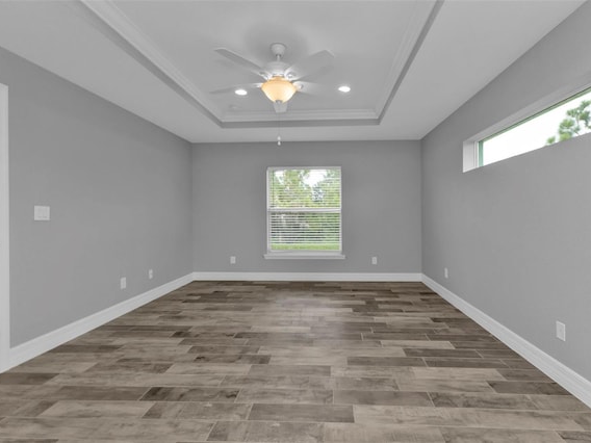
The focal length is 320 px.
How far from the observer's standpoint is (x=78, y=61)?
9.03 ft

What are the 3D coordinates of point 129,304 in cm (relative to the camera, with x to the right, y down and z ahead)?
(-202, 101, 402)

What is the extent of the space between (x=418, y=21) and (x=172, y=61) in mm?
2225

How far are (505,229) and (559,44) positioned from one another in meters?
1.47

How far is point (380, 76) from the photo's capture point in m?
3.38

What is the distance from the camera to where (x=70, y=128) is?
10.3 feet

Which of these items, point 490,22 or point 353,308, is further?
point 353,308

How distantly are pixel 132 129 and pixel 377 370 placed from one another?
3881 millimetres

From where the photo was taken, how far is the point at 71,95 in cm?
316

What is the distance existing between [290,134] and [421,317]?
3.28 metres

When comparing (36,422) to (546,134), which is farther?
(546,134)

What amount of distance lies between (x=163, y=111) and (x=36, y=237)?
2021 mm

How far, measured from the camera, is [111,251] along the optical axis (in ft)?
12.4

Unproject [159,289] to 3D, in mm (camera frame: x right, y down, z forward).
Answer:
(-1946, 980, 4718)

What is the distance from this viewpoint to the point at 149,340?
10.0 feet

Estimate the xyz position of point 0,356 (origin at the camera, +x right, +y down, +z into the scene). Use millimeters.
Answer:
(-2174, 995, 2472)

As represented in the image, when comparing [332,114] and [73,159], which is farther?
[332,114]

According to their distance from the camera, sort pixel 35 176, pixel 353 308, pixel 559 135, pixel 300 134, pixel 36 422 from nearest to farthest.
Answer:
1. pixel 36 422
2. pixel 559 135
3. pixel 35 176
4. pixel 353 308
5. pixel 300 134

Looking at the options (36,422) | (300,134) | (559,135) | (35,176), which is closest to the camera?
(36,422)

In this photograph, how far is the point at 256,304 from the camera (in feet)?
13.9

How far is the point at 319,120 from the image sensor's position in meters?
4.65

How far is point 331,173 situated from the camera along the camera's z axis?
559cm

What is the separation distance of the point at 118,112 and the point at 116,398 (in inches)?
122
